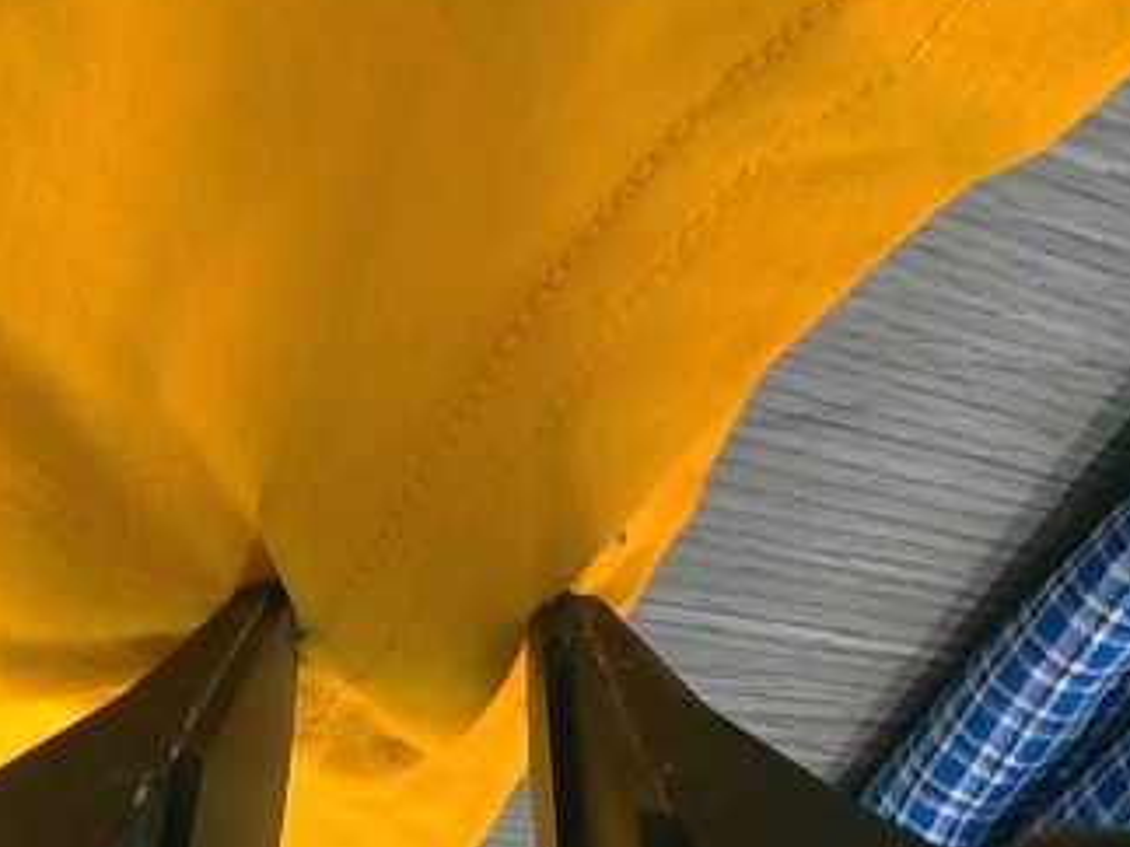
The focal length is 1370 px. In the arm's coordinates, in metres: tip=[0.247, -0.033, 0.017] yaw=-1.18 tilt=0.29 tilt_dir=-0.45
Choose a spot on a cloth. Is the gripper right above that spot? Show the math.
Cloth: at (5, 138)
Where the gripper would land: (409, 618)
Gap right in the picture: about -0.032 m
Gap up in the picture: about 0.059 m
Picture right, in the arm's axes = (cos(yaw), sin(yaw)) = (cos(-1.18), sin(-1.18)) = (0.381, -0.925)
Picture up, in the arm's axes = (-sin(yaw), cos(yaw)) = (0.925, 0.381)
Move = gap right * picture right + gap up * picture up = -0.032 * (0.381, -0.925) + 0.059 * (0.925, 0.381) = (0.042, 0.052) m
Target = tip + move = (0.247, -0.033) + (0.042, 0.052) = (0.289, 0.019) m
Length of the move = sqrt(0.042^2 + 0.052^2) = 0.067 m
Lined up (within 0.02 m)? 0.067 >= 0.02, so no
